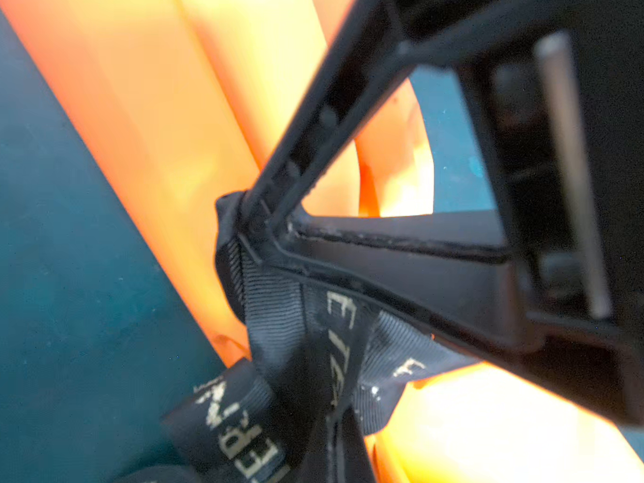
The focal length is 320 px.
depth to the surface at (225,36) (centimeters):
10.7
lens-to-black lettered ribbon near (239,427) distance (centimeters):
9.9
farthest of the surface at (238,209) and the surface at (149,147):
surface at (149,147)
